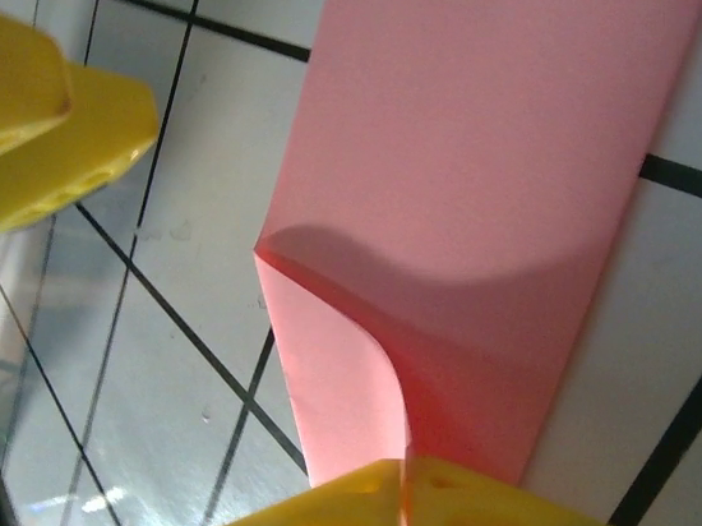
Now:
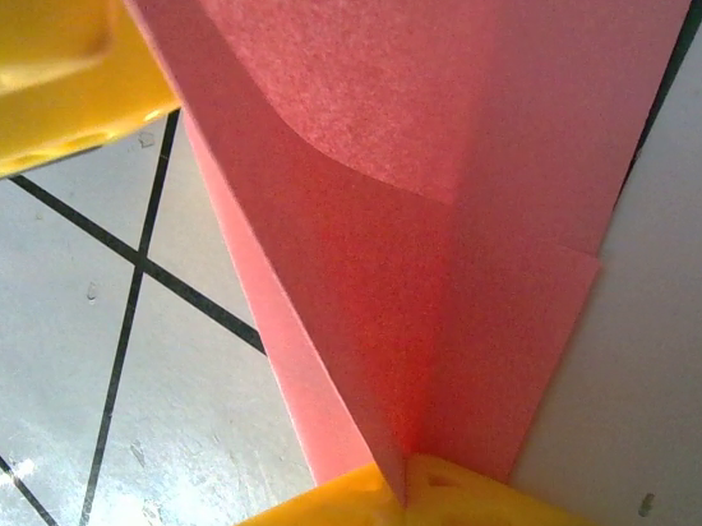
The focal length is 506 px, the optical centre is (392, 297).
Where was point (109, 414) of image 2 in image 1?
[208, 517]
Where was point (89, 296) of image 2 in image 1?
[204, 415]
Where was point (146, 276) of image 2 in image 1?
[251, 414]
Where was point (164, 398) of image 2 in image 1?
hidden
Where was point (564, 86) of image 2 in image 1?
[619, 379]
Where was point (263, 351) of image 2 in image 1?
hidden
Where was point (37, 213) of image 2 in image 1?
[171, 332]
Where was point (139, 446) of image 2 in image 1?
out of view
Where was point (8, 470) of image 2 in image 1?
out of view
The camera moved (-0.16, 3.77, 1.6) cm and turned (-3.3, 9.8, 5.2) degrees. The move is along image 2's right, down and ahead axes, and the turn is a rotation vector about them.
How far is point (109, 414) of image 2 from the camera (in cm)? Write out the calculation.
Same point in image 1: (208, 517)
Lens distortion: small
Corrected for the turn = (208, 517) rotated by (3.3, -9.8, -5.2) degrees = (130, 519)
Shift in y = 519 − 414 = 105 px
Pixels from centre = 519 − 297 = 222 px
Depth = (focal length × move down − pixels from centre × move ahead) / shift = (506 × 3.77 − 222 × 1.6) / 105 = (1907.62 − 355.2) / 105 = 1552.42 / 105 = 14.8 cm
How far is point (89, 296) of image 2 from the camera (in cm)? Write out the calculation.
Same point in image 1: (204, 415)
Lens distortion: small
Corrected for the turn = (204, 415) rotated by (3.3, -9.8, -5.2) degrees = (113, 415)
Shift in y = 415 − 296 = 119 px
Pixels from centre = 415 − 297 = 118 px
Depth = (focal length × move down − pixels from centre × move ahead) / shift = (506 × 3.77 − 118 × 1.6) / 119 = (1907.62 − 188.8) / 119 = 1718.82 / 119 = 14.4 cm
